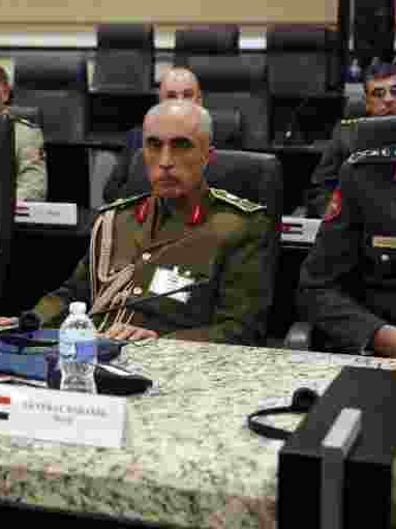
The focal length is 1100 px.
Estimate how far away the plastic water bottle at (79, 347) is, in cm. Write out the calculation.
Opposite edges: (78, 301), (76, 392)
True size ≈ 12.7 cm
Size in pixels = √((78 - 76)² + (392 - 301)²) = 91 px
Depth = focal length · true size / size in pixels = 1100 · 12.7 / 91 = 153.5 cm
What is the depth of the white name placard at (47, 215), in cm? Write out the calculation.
Opposite edges: (14, 212), (79, 215)
True size ≈ 21.2 cm
Size in pixels = √((79 - 14)² + (215 - 212)²) = 65 px
Depth = focal length · true size / size in pixels = 1100 · 21.2 / 65 = 358.8 cm
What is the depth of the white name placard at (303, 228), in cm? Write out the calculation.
Opposite edges: (280, 229), (319, 229)
True size ≈ 11.8 cm
Size in pixels = 319 - 280 = 39 px
Depth = focal length · true size / size in pixels = 1100 · 11.8 / 39 = 332.8 cm
